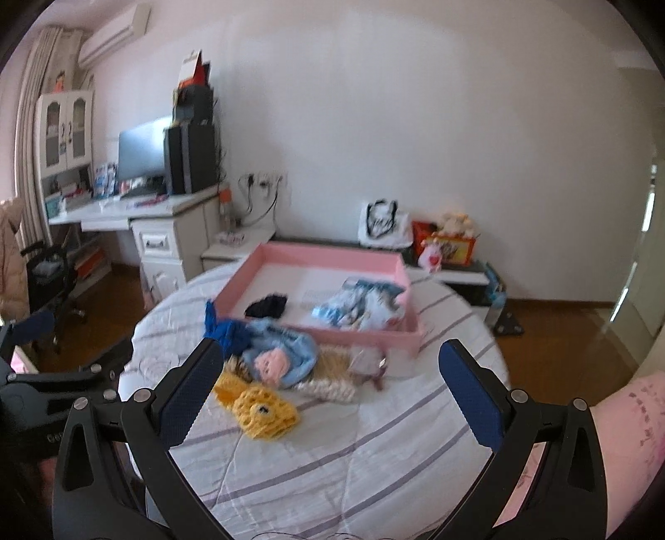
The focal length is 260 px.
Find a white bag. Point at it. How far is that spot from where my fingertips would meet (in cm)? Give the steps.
Where the fingertips would meet: pixel (330, 341), depth ≈ 12.9 cm
White bag: pixel (384, 227), depth ≈ 135.1 cm
Forward = object depth − fingertip depth = 135.1 − 12.9 = 122.2 cm
Right of the fingertips ≈ 29.8 cm
Down from the fingertips ≈ -26.4 cm
Distance = √(forward² + right² + down²) = √(122.2² + 29.8² + (-26.4)²) = 128.5 cm
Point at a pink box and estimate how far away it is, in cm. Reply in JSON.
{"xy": [310, 274], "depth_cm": 51.6}
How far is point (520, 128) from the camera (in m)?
1.052
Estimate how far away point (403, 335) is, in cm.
30.6
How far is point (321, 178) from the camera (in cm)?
138.5
